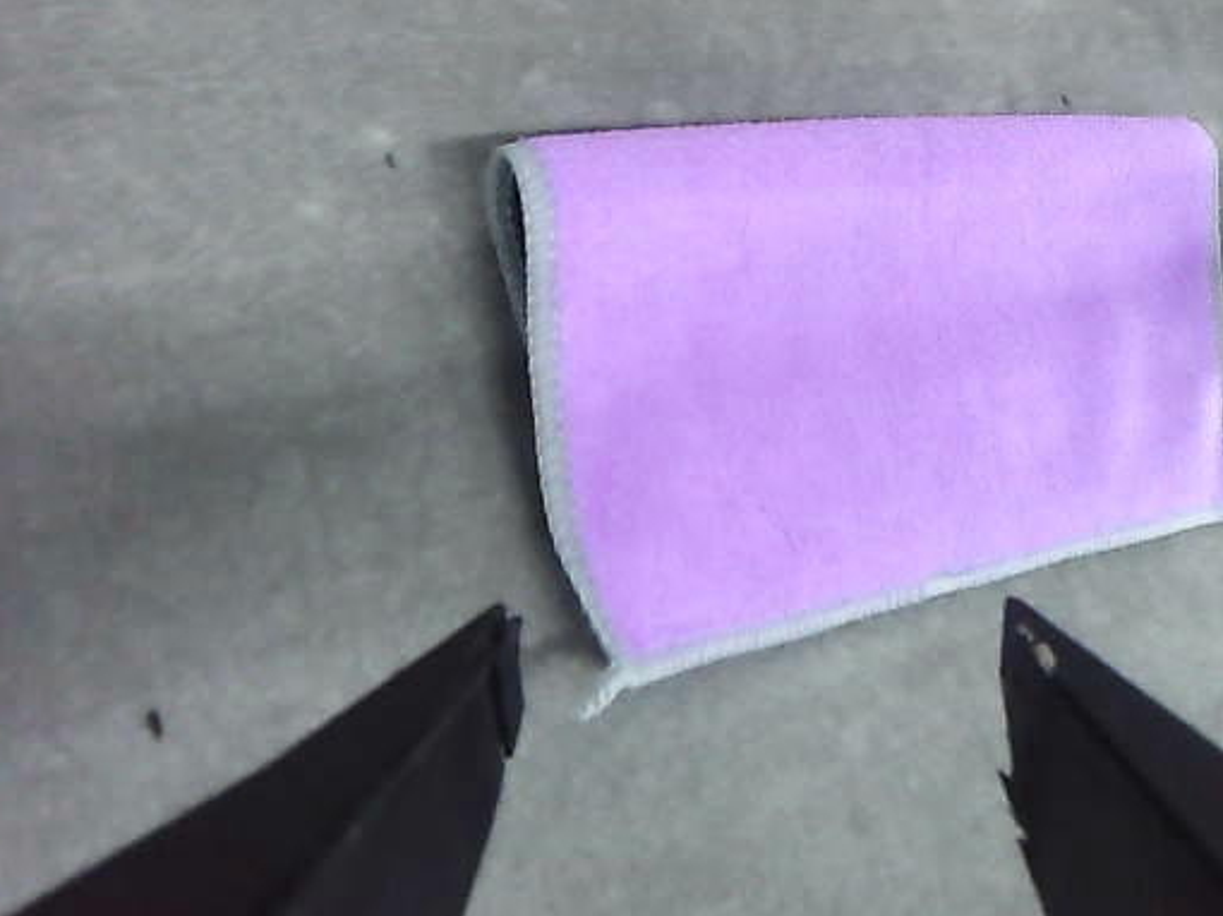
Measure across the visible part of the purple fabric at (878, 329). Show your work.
True span ≈ 12.8 cm
Edge pixels: (864, 121), (897, 599)
Span in the image = sqrt((897 - 864)^2 + (599 - 121)^2) = 479 px
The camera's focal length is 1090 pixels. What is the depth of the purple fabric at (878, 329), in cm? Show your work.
Depth = focal length * true span / span in the image = 1090 * 12.8 / 479 = 29.1 cm
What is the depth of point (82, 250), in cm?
21.3
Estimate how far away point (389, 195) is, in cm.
24.4
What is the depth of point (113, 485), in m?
0.208
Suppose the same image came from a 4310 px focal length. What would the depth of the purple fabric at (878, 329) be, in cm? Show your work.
Depth = focal length * true span / span in the image = 4310 * 12.8 / 479 = 115.2 cm
